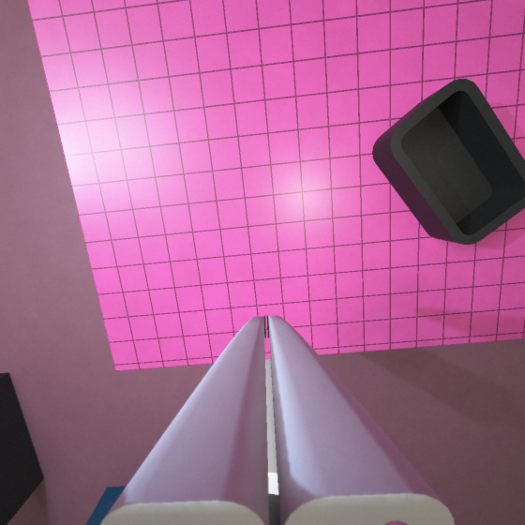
Is the tray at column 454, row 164 less than 0.1 m from where the fingers end?
A. Yes
B. No
-> B
How big is the sideways gap from the hand to point column 456, row 29, and which way?
A. right: 0.147 m
B. left: 0.147 m
-> A
vertical gripper-frame offset to point column 451, row 168?
A. up: 0.093 m
B. down: 0.093 m
-> A
